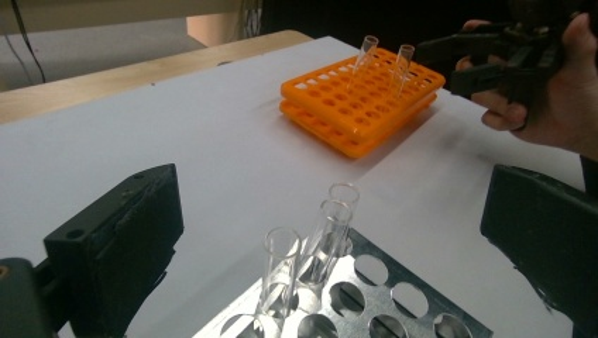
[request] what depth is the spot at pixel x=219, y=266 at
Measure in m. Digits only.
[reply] 0.231
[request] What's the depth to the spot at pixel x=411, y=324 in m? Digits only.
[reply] 0.147
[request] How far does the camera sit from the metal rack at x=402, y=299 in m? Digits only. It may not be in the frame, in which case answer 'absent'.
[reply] 0.156
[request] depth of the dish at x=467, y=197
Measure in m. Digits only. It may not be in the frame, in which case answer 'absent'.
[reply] absent
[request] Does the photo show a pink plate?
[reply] no
